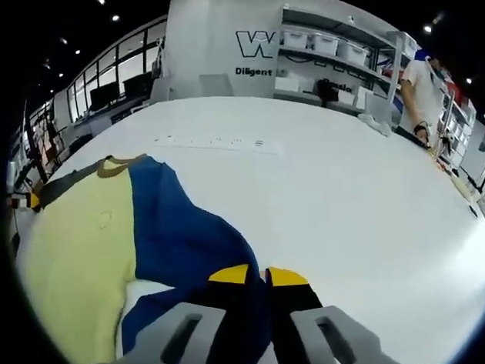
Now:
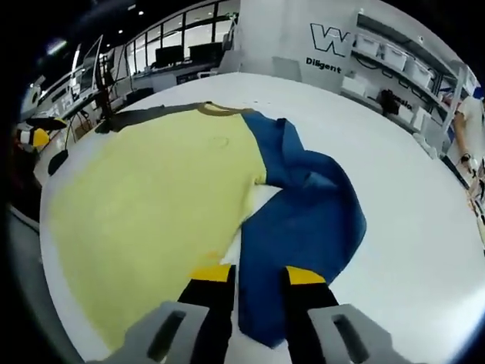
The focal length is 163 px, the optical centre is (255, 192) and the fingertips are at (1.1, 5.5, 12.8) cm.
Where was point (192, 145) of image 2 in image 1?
[83, 229]
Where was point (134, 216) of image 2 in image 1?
out of view
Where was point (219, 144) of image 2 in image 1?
[103, 222]
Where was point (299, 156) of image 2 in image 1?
[177, 220]
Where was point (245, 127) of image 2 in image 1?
[129, 187]
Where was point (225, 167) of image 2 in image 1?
[104, 259]
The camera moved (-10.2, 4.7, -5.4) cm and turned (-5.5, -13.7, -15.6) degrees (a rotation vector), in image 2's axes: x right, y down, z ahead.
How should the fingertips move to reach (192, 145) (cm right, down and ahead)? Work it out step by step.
Match in image 1: (83, 229)
Lens distortion: too large to triangulate
Depth by eye ≈ 22.4 cm
Right of the camera ≈ -9.3 cm
Down from the camera ≈ -7.2 cm
Offset = (right, down, depth) - fingertips = (-9.3, -7.2, 22.4) - (1.1, 5.5, 12.8) = (-10.4, -12.7, 9.6) cm
Between the fingers? no
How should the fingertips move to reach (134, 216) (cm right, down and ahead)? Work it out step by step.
Match in image 1: out of view, so can't triangulate
Depth by eye ≈ 13.7 cm
Right of the camera ≈ -12.8 cm
Down from the camera ≈ 2.5 cm
Offset = (right, down, depth) - fingertips = (-12.8, 2.5, 13.7) - (1.1, 5.5, 12.8) = (-13.9, -3.0, 0.9) cm
Between the fingers? no
